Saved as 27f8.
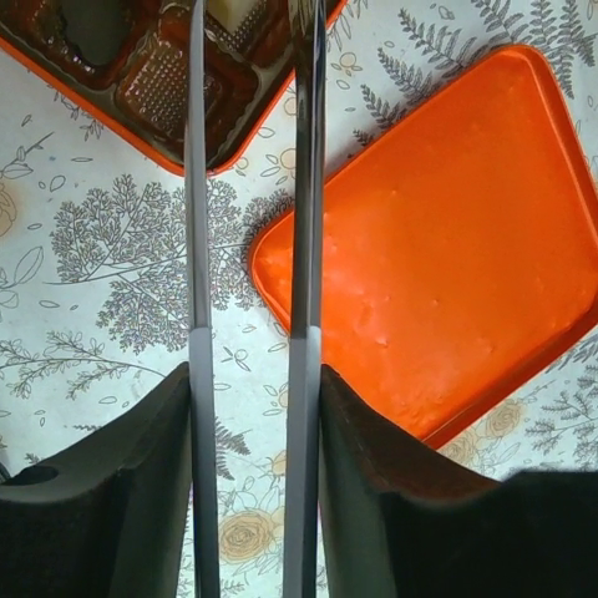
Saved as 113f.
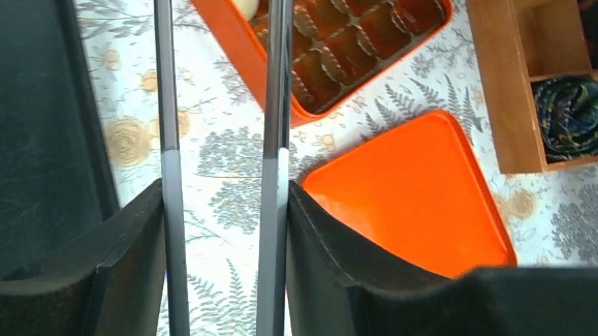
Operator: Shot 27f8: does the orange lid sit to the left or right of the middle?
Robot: right
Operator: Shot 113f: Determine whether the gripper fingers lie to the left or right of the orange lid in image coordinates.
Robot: left
